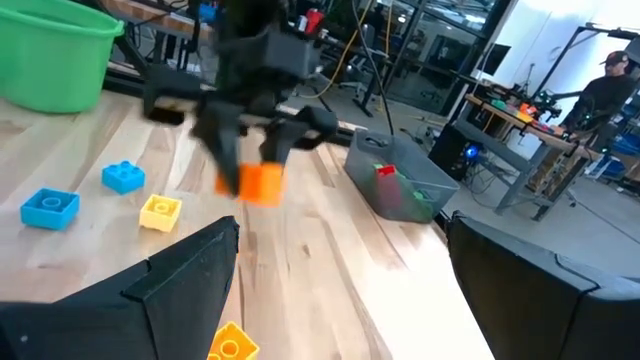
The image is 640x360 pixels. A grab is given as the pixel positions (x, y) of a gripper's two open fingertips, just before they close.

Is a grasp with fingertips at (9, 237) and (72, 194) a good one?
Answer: Yes

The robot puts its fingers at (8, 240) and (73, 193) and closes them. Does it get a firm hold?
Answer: Yes

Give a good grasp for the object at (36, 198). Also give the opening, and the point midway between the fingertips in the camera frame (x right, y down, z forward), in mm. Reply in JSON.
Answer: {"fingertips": [[16, 230], [81, 203]], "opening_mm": 58, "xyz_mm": [-251, 36, 303]}

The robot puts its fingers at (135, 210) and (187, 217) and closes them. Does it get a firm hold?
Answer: Yes

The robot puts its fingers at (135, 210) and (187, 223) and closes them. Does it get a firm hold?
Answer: Yes

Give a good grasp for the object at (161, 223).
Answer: [[134, 213], [186, 225]]

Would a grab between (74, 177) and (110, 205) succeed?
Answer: No

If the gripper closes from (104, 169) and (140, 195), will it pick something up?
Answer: Yes

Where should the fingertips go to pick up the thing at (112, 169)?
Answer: [[99, 170], [147, 193]]

